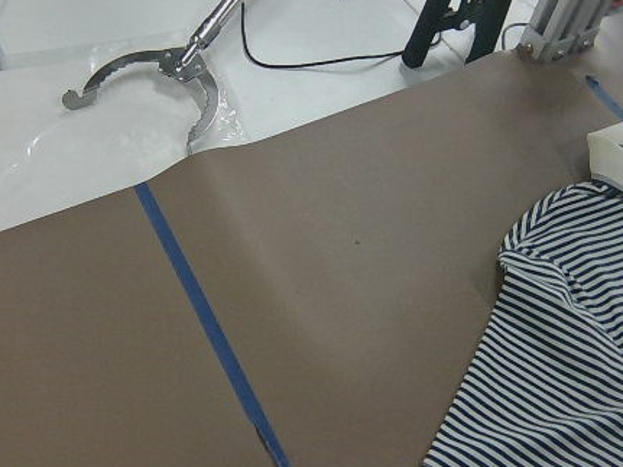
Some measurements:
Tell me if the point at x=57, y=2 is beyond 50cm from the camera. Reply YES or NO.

YES.

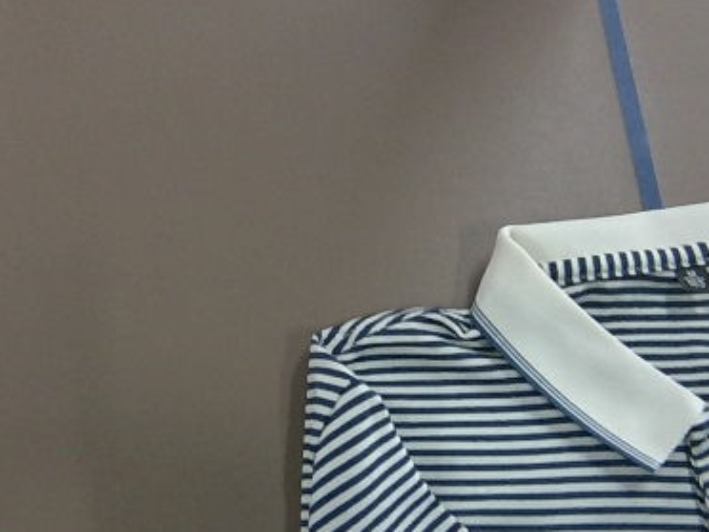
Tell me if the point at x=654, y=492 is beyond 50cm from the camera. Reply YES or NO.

NO.

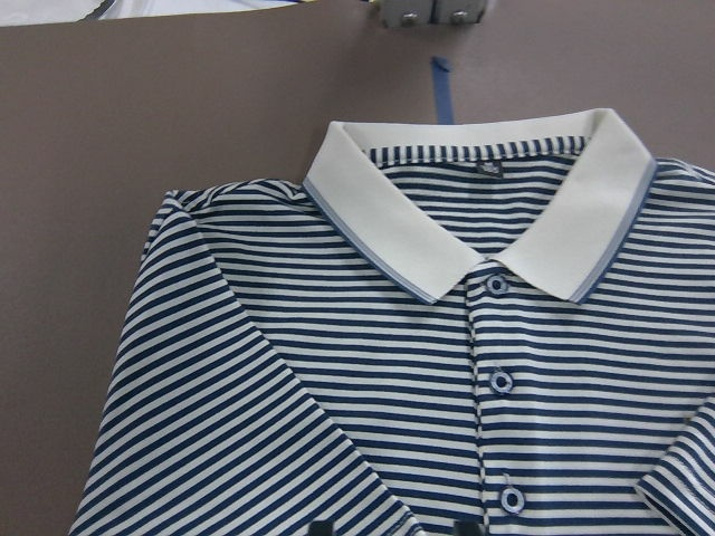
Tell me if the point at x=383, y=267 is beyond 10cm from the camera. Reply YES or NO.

YES.

